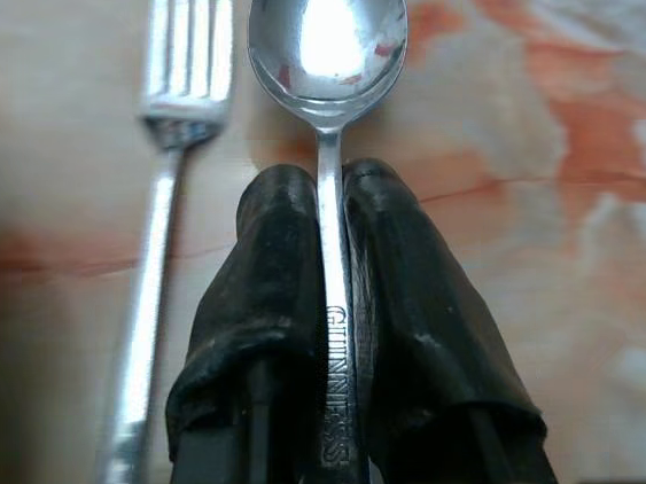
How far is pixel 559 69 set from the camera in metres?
0.163

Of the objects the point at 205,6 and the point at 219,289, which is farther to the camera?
the point at 205,6

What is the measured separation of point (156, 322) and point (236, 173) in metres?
0.042

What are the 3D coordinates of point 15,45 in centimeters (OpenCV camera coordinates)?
(-8.9, -5.7, 13.4)

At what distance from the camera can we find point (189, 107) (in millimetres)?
125

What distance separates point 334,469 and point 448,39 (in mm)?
146

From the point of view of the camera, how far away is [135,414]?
0.086 metres

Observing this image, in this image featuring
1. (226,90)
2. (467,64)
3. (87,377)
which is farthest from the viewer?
(467,64)

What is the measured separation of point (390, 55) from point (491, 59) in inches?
2.19

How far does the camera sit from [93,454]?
0.272ft

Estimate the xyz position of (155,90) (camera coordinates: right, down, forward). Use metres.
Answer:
(-0.046, -0.042, 0.128)

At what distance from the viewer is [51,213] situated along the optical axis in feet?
0.353

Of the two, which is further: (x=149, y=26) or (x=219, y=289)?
(x=149, y=26)

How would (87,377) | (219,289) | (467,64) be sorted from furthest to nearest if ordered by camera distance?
(467,64), (87,377), (219,289)

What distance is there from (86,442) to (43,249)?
44 millimetres

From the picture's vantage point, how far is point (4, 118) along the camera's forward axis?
12.1cm

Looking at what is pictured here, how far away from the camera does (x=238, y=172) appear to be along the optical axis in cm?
11.6

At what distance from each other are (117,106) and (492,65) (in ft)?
0.392

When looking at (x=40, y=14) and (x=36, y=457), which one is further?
(x=40, y=14)

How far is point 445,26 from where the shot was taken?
0.544 feet

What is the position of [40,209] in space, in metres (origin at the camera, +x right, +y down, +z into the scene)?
(-0.066, -0.008, 0.108)

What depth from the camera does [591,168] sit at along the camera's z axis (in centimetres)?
13.9
